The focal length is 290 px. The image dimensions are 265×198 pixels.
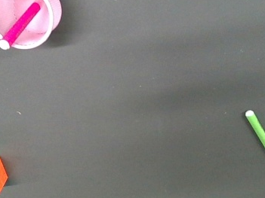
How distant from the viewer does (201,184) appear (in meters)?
0.64

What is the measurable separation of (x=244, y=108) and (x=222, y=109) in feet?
0.13

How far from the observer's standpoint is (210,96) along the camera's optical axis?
0.57 meters

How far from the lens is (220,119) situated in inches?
23.05

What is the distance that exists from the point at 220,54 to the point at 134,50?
0.502 ft

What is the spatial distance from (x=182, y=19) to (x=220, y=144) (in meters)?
0.27

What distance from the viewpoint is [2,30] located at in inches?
16.51

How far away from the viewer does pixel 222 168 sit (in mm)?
629

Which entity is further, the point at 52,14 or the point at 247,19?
the point at 247,19

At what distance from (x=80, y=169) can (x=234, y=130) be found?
328mm

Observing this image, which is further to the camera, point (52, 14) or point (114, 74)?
point (114, 74)

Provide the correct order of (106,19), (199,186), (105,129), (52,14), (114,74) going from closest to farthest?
(52,14), (106,19), (114,74), (105,129), (199,186)

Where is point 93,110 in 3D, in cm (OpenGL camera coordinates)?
(-7.6, -2.2, -56.4)

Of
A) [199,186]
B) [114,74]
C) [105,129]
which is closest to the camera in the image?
[114,74]

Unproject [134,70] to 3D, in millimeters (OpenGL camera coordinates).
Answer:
(3, 52, -539)

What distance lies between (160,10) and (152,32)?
0.125 ft

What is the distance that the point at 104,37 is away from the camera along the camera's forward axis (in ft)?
1.69

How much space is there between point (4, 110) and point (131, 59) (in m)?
0.26

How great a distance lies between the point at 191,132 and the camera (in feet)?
1.95

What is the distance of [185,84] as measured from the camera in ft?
1.82

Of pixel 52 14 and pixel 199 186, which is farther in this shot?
pixel 199 186

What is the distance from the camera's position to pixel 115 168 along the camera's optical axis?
61.6cm

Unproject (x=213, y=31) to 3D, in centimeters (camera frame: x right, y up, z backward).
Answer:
(13.9, 11.6, -52.2)
